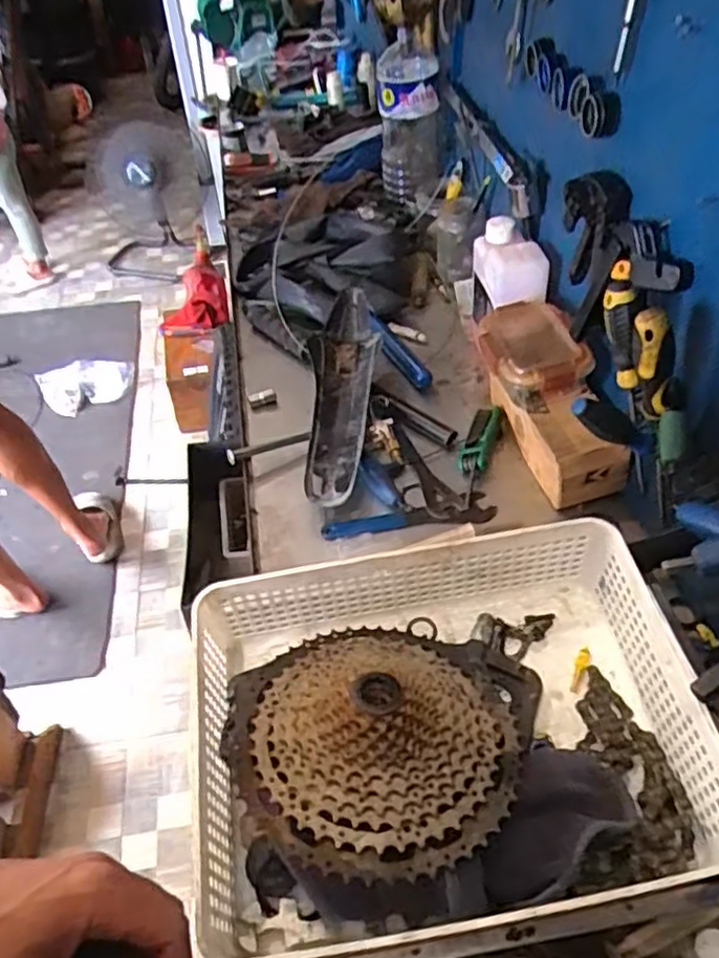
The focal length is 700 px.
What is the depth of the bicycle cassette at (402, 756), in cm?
47.3
